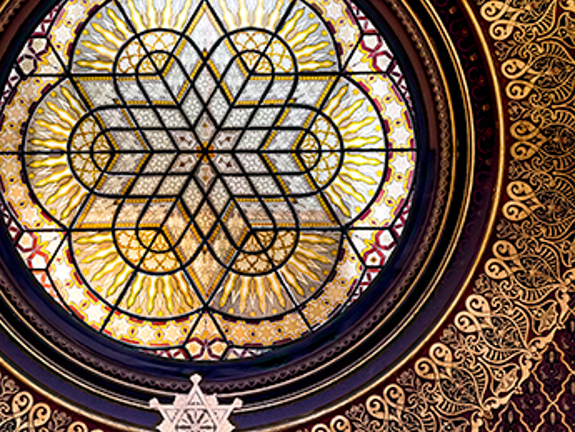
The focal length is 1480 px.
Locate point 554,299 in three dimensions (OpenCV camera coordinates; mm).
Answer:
(1258, 395, 7050)

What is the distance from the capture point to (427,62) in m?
7.33

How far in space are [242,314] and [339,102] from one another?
1.17 meters

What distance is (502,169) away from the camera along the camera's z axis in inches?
282

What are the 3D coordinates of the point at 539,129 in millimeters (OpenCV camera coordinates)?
(1207, -415, 7192)

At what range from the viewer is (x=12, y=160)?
24.2 ft

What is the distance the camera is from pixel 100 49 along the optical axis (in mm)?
7442

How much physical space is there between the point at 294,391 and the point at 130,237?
3.69 ft

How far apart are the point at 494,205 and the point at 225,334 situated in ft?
4.74

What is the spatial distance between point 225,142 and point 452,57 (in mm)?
1190

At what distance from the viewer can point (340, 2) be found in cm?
751

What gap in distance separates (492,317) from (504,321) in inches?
2.2

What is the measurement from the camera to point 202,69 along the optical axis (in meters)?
7.47

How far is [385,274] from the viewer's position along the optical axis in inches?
285

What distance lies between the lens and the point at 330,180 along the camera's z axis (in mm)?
7392

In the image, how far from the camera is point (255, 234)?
7354mm

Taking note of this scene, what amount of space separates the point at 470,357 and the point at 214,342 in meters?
1.25

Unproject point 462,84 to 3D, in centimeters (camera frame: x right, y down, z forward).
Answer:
(85, -64, 727)
